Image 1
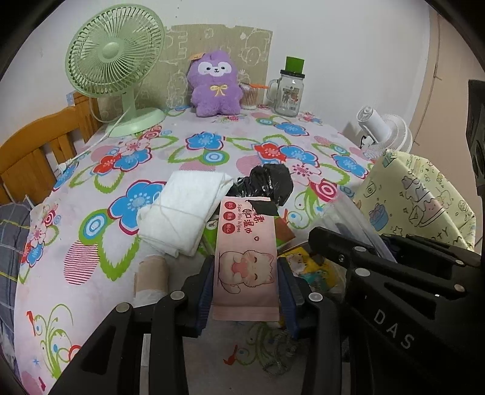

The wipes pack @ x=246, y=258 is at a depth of 113 millimeters.
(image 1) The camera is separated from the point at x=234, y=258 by 113 millimeters.
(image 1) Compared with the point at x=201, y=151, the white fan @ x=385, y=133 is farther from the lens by 273 millimeters.
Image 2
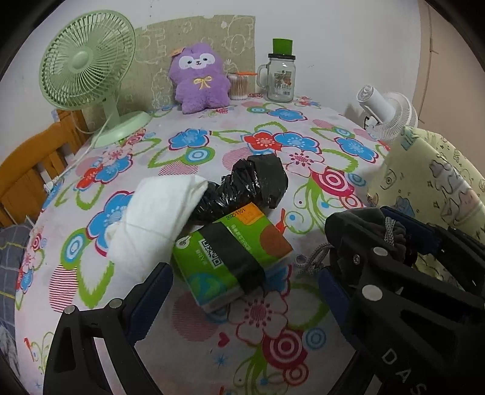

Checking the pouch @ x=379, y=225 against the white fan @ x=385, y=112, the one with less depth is the pouch.
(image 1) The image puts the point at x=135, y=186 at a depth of 226 millimeters.
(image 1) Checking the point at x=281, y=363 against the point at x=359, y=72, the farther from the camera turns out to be the point at x=359, y=72.
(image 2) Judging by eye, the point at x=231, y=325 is 108 millimeters from the camera.
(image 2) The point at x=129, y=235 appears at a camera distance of 117 millimeters.
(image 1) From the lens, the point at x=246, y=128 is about 385 millimeters away.
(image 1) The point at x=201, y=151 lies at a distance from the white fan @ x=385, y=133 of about 758 millimeters.
